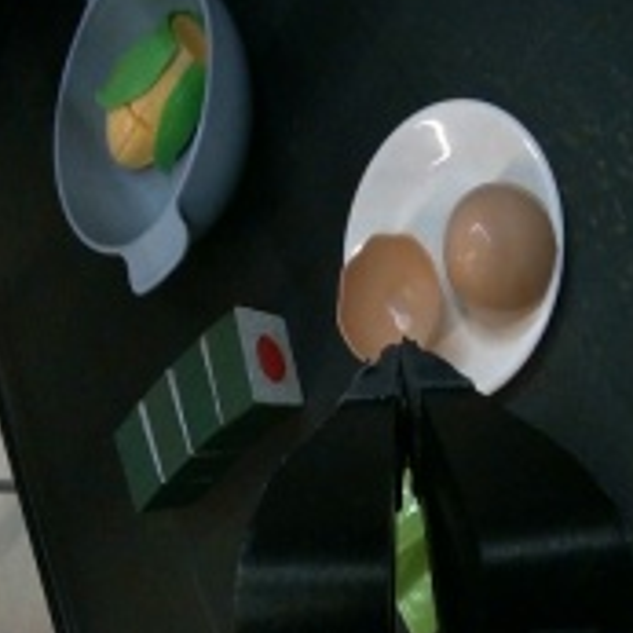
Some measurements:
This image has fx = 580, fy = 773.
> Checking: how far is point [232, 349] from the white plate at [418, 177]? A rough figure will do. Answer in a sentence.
The Euclidean distance from point [232, 349] to the white plate at [418, 177] measures 4in.
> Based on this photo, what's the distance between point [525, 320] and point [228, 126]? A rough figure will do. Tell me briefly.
Taking depth into account, point [525, 320] and point [228, 126] are 7in apart.
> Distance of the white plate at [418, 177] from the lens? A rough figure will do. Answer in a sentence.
The white plate at [418, 177] has a depth from the camera of 11in.
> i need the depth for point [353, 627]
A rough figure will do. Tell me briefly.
The photo places point [353, 627] at a depth of 3in.
